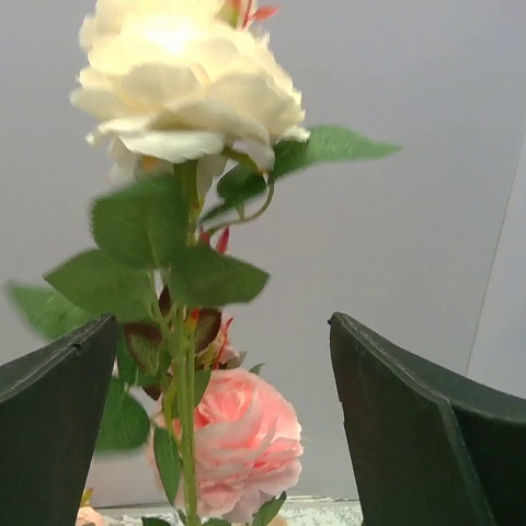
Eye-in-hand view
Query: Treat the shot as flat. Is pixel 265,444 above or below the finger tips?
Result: below
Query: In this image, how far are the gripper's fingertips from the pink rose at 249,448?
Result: 0.08 meters
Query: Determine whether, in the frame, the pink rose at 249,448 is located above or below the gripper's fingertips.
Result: below
